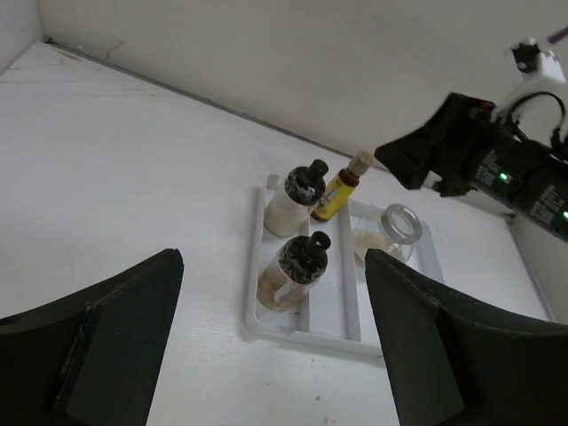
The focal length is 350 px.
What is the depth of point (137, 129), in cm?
56.3
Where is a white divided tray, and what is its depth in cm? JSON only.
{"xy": [332, 319], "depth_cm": 51.3}
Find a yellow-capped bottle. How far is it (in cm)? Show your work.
Position in the image: (343, 184)
Edges: (333, 179), (351, 192)
Size in pixels = √((351 − 333)² + (192 − 179)²) = 22 px
Physical size ≈ 3.7 cm
Distance = focal length × physical size / size in pixels = 350 × 3.7 / 22 = 58.9 cm
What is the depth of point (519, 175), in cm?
30.2
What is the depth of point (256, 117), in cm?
71.4
